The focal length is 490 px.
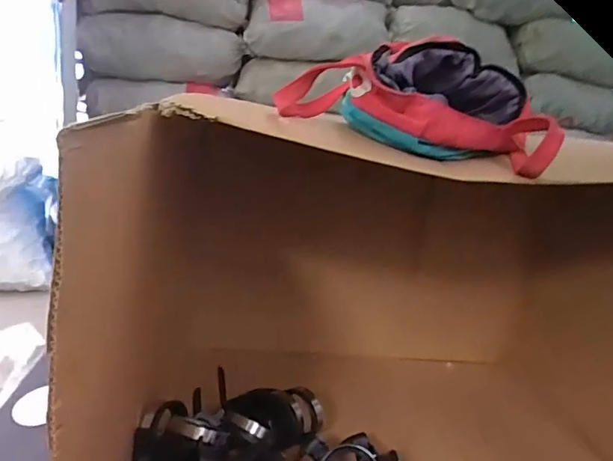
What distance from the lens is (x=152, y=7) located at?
8.068ft

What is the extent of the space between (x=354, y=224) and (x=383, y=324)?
0.221 metres

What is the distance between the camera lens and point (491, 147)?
53.4 cm

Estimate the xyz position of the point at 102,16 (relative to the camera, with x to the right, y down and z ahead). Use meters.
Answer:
(-1.013, -1.065, 2.428)

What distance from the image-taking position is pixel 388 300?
39.84 inches

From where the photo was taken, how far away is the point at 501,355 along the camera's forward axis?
0.778 meters

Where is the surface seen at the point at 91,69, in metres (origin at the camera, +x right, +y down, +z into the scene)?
(-1.112, -0.830, 2.525)

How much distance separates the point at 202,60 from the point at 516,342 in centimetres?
231.2

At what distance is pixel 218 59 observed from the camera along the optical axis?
2594mm

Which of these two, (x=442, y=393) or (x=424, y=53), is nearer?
(x=424, y=53)

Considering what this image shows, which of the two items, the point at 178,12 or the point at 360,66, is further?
the point at 178,12

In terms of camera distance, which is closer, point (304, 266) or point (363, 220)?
point (363, 220)

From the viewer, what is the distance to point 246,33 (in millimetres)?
2532

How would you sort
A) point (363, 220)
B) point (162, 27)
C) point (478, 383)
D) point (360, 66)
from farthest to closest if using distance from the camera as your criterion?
point (162, 27), point (363, 220), point (478, 383), point (360, 66)

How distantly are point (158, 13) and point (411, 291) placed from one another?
2.180m

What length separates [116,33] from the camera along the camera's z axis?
245.9 cm

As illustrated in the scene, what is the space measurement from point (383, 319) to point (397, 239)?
18.5 cm

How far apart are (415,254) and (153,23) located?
7.056 ft

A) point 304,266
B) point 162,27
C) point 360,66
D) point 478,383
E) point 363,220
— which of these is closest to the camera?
point 360,66

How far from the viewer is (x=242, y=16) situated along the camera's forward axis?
2.546m

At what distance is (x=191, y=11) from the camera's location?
2520 mm

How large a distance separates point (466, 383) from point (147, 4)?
2373 mm

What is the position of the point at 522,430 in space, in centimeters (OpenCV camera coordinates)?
(34.3, 31.7, 77.3)
